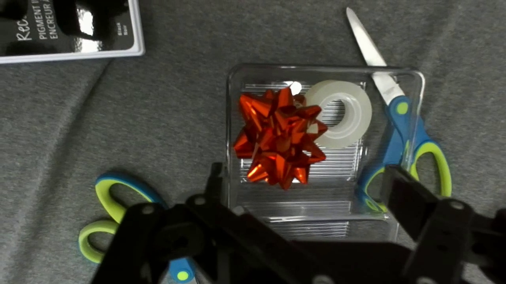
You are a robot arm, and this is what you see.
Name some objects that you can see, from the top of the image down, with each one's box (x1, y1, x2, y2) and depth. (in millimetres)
- black ink pad package: [0, 0, 145, 64]; 193 mm
- blue green scissors: [347, 8, 452, 212]; 241 mm
- clear plastic tray: [226, 64, 424, 241]; 265 mm
- clear tape roll: [305, 80, 372, 149]; 225 mm
- red gift bow: [234, 88, 327, 190]; 175 mm
- blue green scissors: [78, 172, 194, 284]; 264 mm

